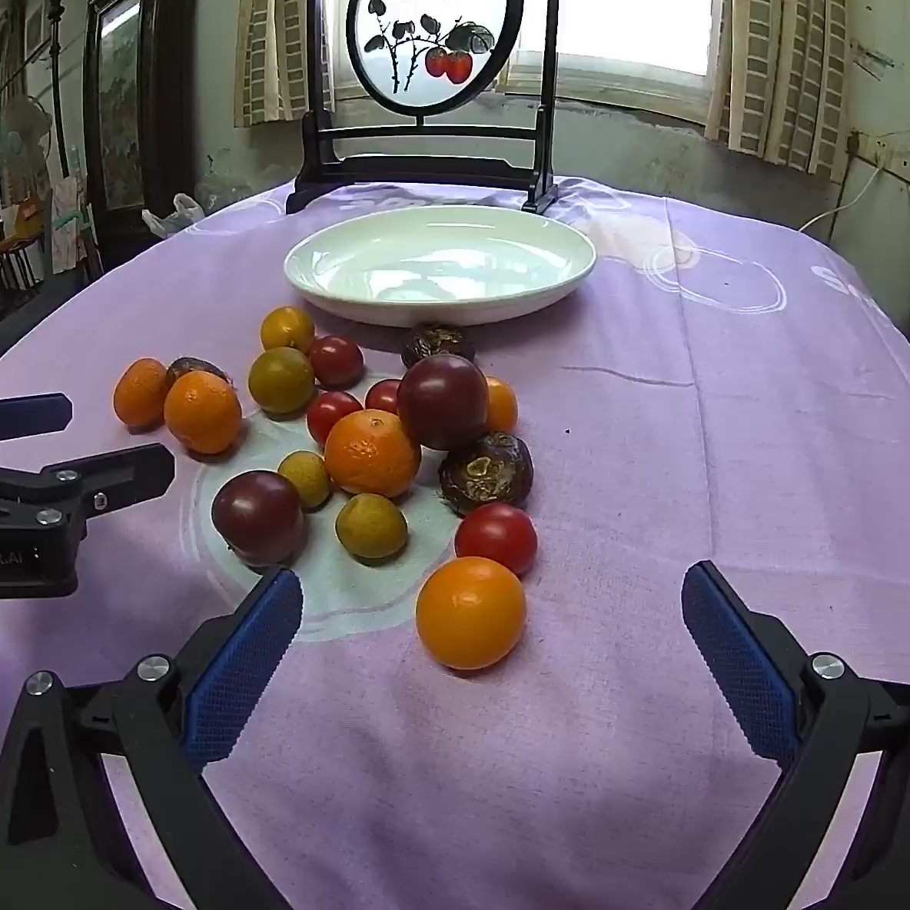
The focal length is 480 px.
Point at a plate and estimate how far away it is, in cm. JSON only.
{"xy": [408, 266], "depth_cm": 39.6}
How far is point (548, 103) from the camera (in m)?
0.464
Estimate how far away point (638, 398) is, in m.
0.275
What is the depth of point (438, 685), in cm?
14.8
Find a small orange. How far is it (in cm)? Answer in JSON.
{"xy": [370, 453], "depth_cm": 19.3}
